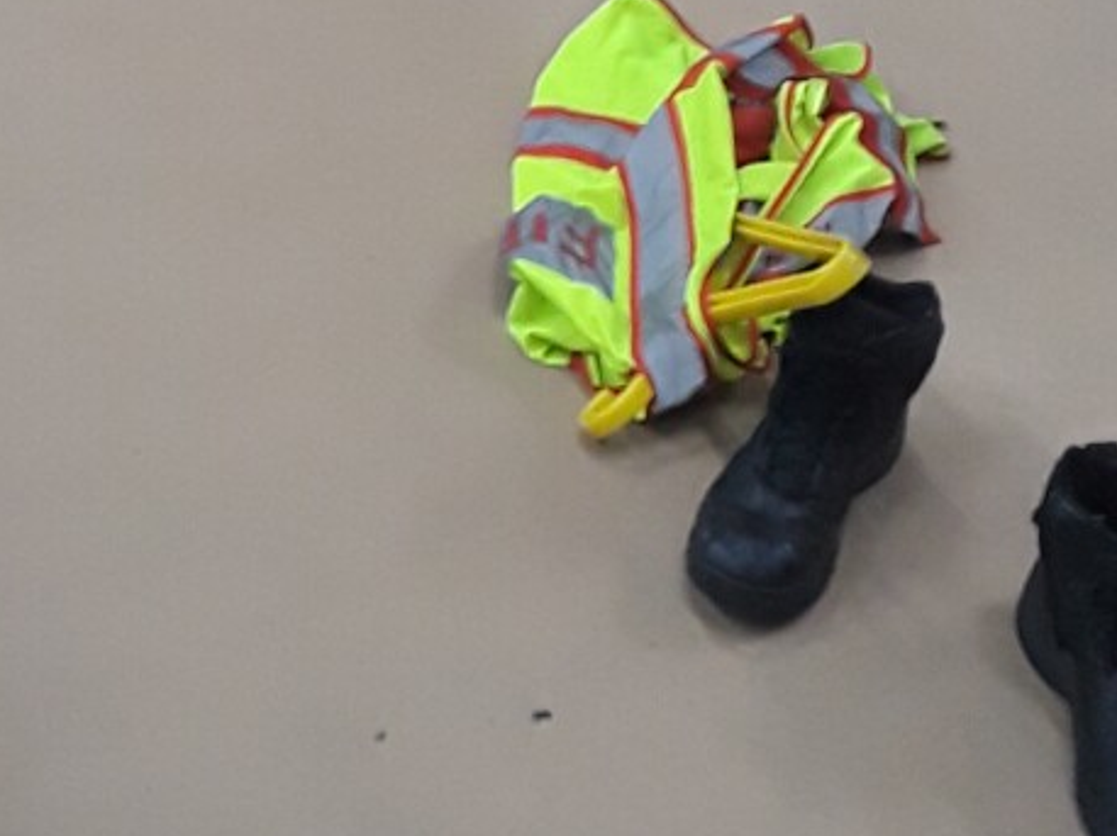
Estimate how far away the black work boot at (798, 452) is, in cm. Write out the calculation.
Edges: (900, 281), (731, 625)
Actual span ≈ 33.8 cm
Apparent span = √((900 - 731)² + (625 - 281)²) = 383 px
Focal length ≈ 2580 px
Depth = focal length × actual span / apparent span = 2580 × 33.8 / 383 = 227.7 cm
